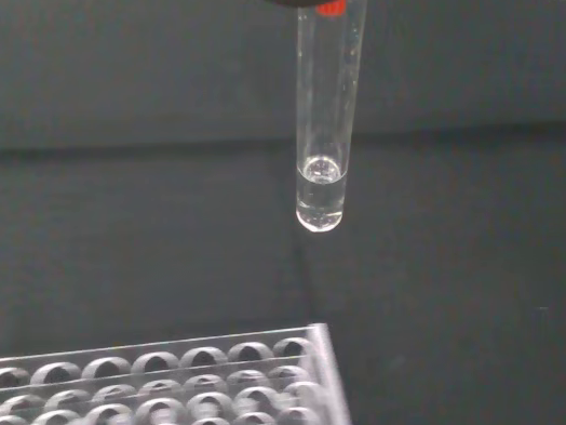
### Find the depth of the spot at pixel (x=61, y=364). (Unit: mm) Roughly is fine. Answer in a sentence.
From the viewpoint of this photo, the spot at pixel (x=61, y=364) is 338 mm away.

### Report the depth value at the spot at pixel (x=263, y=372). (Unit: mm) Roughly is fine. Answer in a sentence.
The spot at pixel (x=263, y=372) is at a depth of 375 mm.

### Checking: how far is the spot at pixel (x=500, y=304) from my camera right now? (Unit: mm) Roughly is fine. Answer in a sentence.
The estimated depth of the spot at pixel (x=500, y=304) from the camera is 461 mm.

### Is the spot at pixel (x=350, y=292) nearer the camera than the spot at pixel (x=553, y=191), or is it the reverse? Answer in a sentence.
Comparing how far the spot at pixel (x=350, y=292) and the spot at pixel (x=553, y=191) are from the camera, the nearer is the spot at pixel (x=350, y=292).

